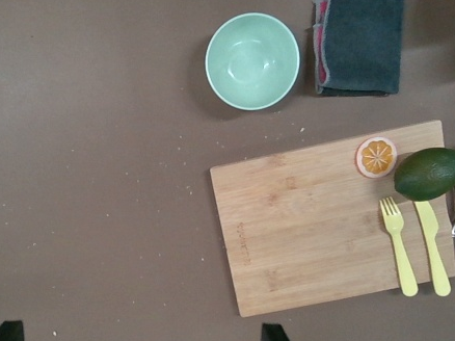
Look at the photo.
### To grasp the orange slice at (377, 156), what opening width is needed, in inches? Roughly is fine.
2 in

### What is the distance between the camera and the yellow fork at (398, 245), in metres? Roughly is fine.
0.59 m

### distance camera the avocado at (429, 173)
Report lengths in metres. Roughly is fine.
0.51 m

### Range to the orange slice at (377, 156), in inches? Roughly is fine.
22 in

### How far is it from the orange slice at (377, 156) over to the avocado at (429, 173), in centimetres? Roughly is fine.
7 cm

